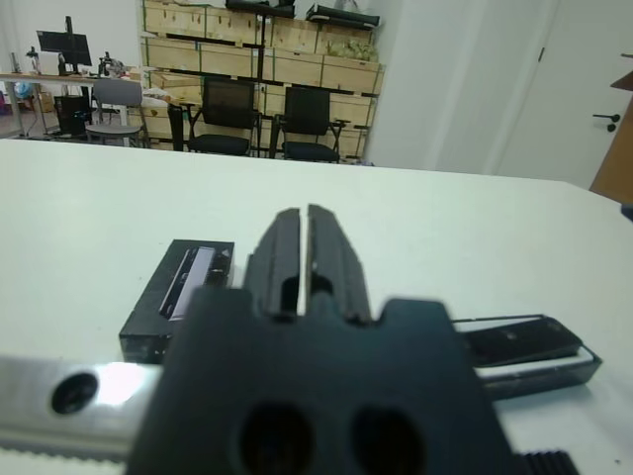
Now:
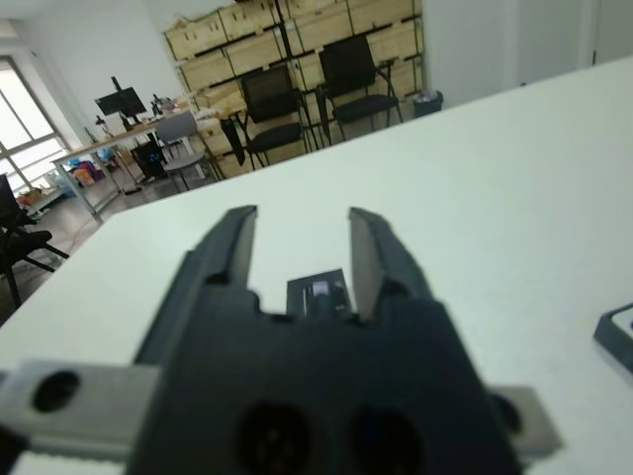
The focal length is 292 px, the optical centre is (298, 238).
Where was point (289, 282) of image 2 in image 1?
[175, 240]
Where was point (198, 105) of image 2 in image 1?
[151, 81]
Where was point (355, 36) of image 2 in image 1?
[321, 88]
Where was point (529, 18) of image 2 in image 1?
[455, 133]
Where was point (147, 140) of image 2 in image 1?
[79, 93]
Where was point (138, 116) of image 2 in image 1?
[80, 66]
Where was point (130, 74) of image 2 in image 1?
[88, 21]
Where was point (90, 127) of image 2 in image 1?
[19, 55]
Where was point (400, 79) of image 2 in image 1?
[346, 141]
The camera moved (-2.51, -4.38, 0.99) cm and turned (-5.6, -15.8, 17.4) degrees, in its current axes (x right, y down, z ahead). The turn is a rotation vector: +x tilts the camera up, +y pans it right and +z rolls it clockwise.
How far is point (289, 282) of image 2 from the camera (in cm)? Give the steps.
Same point in image 1: (175, 240)
Lens distortion: small
Corrected for the turn = (175, 240) rotated by (5.6, 15.8, -17.4) degrees = (262, 235)
Shift in y = 235 - 282 = -47 px
Pixels from centre = 235 - 238 = -3 px
Depth = (focal length * move down - pixels from centre * move ahead) / shift = (292 * (-4.38) - (-3) * 0.99) / (-47) = (-1278.96 - (-2.97)) / (-47) = -1275.99 / (-47) = 27.1 cm
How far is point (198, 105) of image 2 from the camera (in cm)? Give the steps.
Same point in image 1: (151, 81)
Lens distortion: small
Corrected for the turn = (151, 81) rotated by (5.6, 15.8, -17.4) degrees = (196, 100)
Shift in y = 100 - 105 = -5 px, too small to triangulate
Depth by eye: about 289.0 cm
